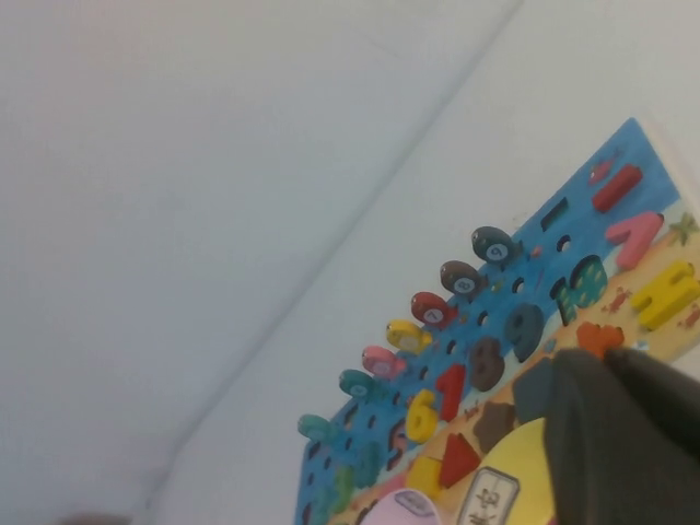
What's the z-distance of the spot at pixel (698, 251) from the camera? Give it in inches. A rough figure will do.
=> 13 inches.
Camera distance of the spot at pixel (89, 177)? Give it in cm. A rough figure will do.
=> 77 centimetres.
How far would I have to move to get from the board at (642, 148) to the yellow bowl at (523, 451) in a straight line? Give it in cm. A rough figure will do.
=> 20 centimetres.
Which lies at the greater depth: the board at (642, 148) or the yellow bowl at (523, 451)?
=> The board.
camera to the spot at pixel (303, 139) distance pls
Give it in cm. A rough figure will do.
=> 77 centimetres.
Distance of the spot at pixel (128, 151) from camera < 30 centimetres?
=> No.
